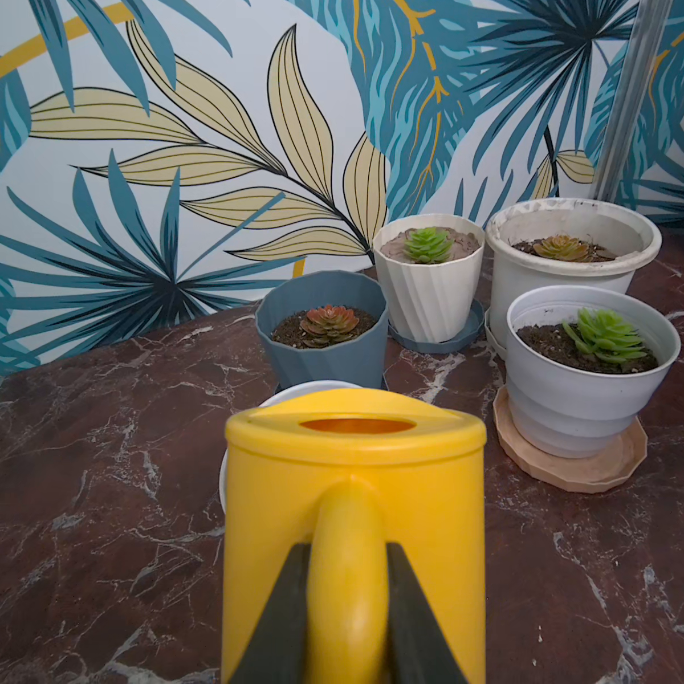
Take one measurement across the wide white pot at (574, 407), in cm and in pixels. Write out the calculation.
True size ≈ 15.0 cm
Opposite edges: (592, 287), (592, 455)
Size in pixels = 455 - 287 = 168 px
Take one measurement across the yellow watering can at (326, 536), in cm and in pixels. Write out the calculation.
True size ≈ 7.9 cm
Opposite edges: (225, 536), (483, 537)
Size in pixels = √((483 - 225)² + (537 - 536)²) = 258 px
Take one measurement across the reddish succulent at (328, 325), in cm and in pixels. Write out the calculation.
True size ≈ 5.7 cm
Opposite edges: (304, 331), (358, 319)
Size in pixels = √((358 - 304)² + (331 - 319)²) = 55 px
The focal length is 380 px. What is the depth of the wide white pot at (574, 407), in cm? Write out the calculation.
Depth = focal length · true size / size in pixels = 380 · 15.0 / 168 = 33.9 cm
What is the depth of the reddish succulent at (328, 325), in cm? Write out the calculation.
Depth = focal length · true size / size in pixels = 380 · 5.7 / 55 = 39.4 cm
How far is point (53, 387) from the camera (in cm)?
54.1
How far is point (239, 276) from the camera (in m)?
0.65
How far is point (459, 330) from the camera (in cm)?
51.0
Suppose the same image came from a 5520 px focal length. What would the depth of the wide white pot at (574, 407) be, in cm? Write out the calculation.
Depth = focal length · true size / size in pixels = 5520 · 15.0 / 168 = 492.9 cm
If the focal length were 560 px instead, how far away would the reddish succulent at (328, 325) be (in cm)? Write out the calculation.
Depth = focal length · true size / size in pixels = 560 · 5.7 / 55 = 58.0 cm
